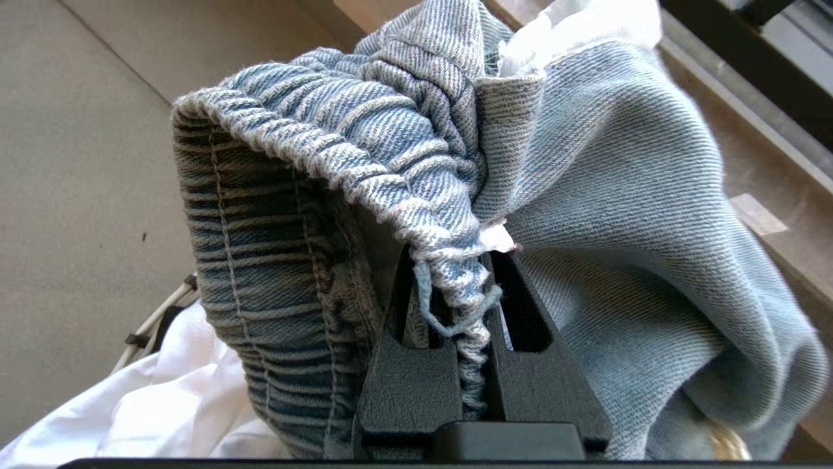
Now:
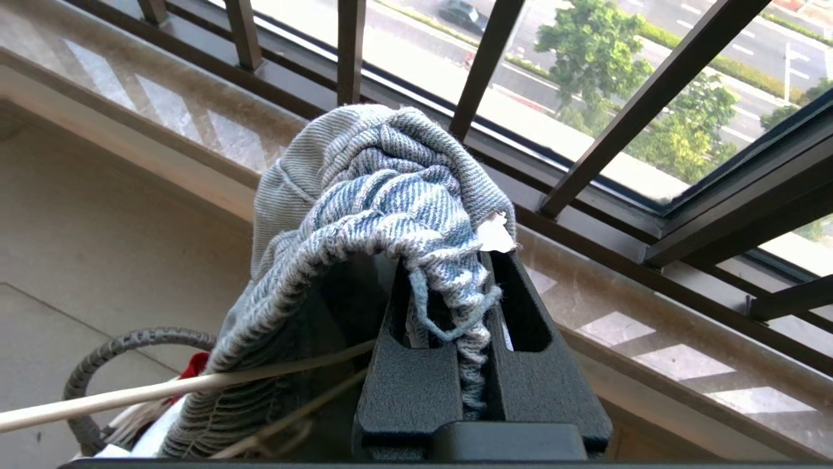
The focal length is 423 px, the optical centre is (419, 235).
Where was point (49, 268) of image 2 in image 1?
[176, 63]
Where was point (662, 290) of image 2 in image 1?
out of view
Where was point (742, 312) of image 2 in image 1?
out of view
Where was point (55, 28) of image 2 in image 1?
out of view
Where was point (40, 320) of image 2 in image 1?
[161, 117]
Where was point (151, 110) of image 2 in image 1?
out of view
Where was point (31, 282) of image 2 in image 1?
[158, 73]
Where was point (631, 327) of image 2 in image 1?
out of view
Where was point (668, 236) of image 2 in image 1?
out of view
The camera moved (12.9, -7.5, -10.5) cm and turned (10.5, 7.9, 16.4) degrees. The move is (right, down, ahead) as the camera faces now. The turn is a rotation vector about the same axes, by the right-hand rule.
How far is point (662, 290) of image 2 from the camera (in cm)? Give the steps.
In image 1: out of view, so can't triangulate
Depth ≈ 48.6 cm
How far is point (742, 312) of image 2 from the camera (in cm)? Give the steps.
In image 1: out of view, so can't triangulate
Depth ≈ 46.4 cm
